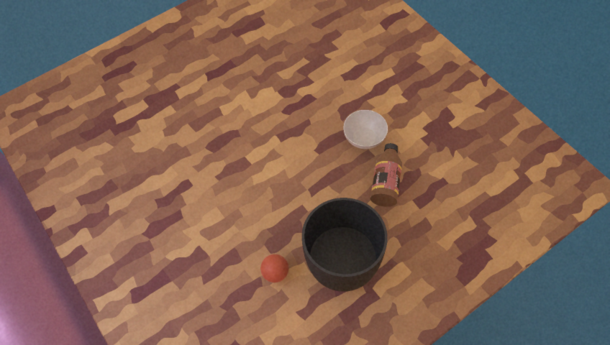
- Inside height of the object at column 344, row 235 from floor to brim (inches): 4.4 inches
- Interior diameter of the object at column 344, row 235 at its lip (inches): 6.0 inches
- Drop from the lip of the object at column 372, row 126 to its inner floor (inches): 1.5 inches
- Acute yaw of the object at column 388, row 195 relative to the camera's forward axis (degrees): 14°
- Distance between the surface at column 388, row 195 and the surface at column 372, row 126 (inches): 8.3 inches
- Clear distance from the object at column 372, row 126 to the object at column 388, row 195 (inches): 0.4 inches
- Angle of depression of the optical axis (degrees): 60°
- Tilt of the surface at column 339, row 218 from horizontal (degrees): 84°
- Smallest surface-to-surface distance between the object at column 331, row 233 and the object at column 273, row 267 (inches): 1.4 inches
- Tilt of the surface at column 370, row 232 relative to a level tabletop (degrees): 82°
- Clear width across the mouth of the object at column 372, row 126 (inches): 3.8 inches
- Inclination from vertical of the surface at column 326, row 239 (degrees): 90°
